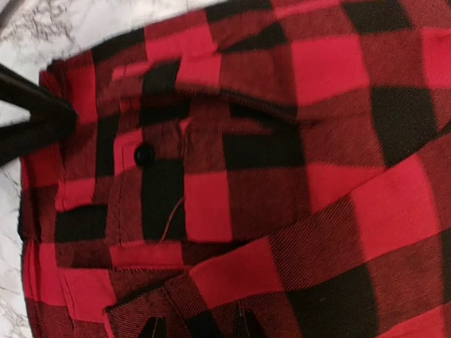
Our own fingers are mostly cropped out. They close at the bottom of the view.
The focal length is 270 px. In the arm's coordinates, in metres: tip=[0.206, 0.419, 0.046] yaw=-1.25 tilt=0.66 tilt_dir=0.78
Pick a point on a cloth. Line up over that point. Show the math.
Cloth: at (255, 161)
Where the gripper would land: (208, 310)
Error right in the image ≈ 0.022 m
Error up in the image ≈ 0.066 m
Image right, in the arm's axes = (cos(yaw), sin(yaw)) = (cos(-1.25), sin(-1.25)) = (0.315, -0.949)
Image up, in the arm's axes = (-sin(yaw), cos(yaw)) = (0.949, 0.315)
Move = error right · image right + error up · image up = 0.022 · (0.315, -0.949) + 0.066 · (0.949, 0.315) = (0.070, 0.000) m
Goal = tip + move = (0.206, 0.419) + (0.070, 0.000) = (0.276, 0.419) m
Distance to move = √(0.070² + 0.000²) = 0.070 m
Lined up before the move (within 0.02 m)? 0.070 ≥ 0.02, so no
